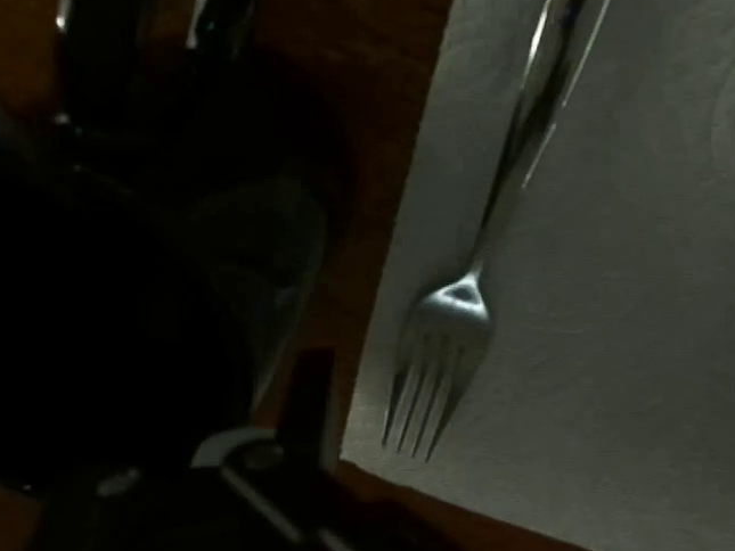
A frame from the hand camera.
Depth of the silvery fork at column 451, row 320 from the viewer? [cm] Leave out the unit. 24.9
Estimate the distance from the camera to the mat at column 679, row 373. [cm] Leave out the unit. 24.3
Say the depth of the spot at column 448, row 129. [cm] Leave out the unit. 22.4
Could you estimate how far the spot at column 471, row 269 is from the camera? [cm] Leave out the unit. 24.1
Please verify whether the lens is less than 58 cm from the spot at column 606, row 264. yes
